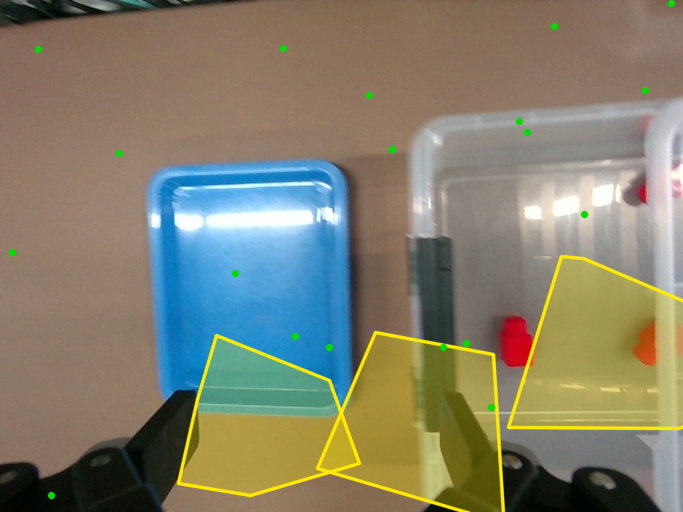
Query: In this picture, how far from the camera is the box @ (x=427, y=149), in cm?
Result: 36.4 centimetres.
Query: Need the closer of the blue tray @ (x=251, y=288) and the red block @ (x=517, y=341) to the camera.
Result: The red block.
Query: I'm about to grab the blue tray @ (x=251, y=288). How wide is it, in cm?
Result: 27.1 centimetres.
